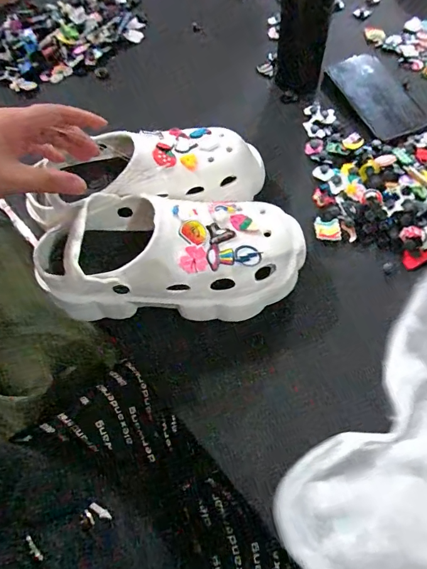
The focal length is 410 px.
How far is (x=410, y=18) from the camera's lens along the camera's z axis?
0.622 m

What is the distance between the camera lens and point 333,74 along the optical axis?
1.863 ft

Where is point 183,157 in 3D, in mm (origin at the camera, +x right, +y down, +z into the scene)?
(-33, -138, 444)

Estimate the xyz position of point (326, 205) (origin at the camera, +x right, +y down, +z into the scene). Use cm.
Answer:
(13.7, -9.6, 49.4)

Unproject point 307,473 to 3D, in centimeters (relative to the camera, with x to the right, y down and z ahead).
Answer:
(5.5, 11.1, 24.0)

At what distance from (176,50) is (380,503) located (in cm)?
78.5

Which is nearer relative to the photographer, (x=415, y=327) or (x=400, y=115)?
(x=415, y=327)

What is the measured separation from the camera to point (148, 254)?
0.365 metres

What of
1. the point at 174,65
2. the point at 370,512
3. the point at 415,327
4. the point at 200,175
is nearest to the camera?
the point at 370,512

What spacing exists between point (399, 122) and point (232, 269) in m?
0.333

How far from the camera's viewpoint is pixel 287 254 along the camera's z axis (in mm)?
398

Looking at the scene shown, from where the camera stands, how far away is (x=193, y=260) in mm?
380

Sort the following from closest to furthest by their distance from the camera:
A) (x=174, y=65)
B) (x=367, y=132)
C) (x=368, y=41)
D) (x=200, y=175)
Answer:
(x=200, y=175)
(x=367, y=132)
(x=368, y=41)
(x=174, y=65)

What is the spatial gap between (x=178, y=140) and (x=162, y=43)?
1.253ft

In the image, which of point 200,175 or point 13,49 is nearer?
point 200,175

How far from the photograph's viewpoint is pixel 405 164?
498 mm

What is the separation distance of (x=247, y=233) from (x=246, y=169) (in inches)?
3.90

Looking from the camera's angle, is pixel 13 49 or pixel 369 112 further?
pixel 13 49

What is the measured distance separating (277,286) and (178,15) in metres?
0.611

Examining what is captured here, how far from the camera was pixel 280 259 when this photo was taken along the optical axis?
15.58 inches

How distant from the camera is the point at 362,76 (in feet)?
1.896

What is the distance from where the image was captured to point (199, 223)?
390 millimetres

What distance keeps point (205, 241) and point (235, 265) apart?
0.037 meters
